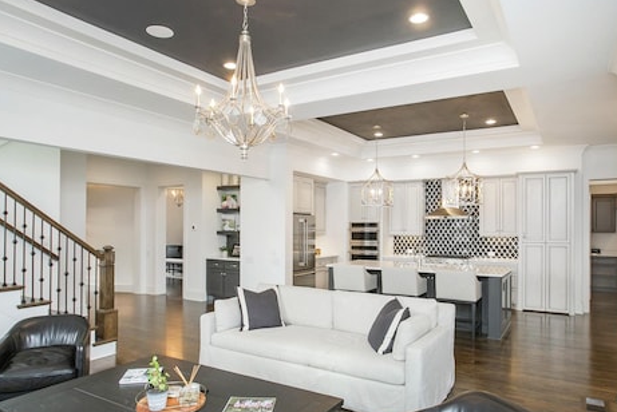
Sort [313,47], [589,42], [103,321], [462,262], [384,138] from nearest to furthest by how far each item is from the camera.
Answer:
[589,42] < [313,47] < [103,321] < [462,262] < [384,138]

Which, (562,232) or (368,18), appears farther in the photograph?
(562,232)

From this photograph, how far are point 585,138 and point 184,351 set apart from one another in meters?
6.37

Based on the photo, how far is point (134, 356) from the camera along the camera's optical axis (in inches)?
193

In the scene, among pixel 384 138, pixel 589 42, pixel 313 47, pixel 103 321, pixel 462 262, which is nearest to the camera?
pixel 589 42

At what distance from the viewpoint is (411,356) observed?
3.08 metres

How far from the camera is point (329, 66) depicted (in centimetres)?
433

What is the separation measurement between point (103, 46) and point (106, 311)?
2849 millimetres

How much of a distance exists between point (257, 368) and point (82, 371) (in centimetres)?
140

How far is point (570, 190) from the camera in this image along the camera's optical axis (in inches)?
278

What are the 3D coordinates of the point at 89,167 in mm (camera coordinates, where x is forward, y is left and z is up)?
(8135, 3976, 688)

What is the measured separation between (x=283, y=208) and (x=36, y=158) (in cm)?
340

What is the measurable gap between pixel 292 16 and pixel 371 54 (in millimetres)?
953

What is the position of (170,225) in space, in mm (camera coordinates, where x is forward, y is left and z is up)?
(11153, 3459, -498)

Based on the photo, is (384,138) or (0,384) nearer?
(0,384)

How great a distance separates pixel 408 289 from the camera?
586 cm

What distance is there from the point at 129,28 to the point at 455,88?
2953 mm

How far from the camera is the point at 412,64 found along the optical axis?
4.04 metres

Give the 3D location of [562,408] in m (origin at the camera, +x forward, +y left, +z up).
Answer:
(3.40, -2.08, -1.65)

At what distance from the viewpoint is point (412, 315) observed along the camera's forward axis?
3.71m

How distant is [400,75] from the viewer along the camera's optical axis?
4128 mm

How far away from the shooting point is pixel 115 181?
8.64m

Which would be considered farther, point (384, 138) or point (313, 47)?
point (384, 138)
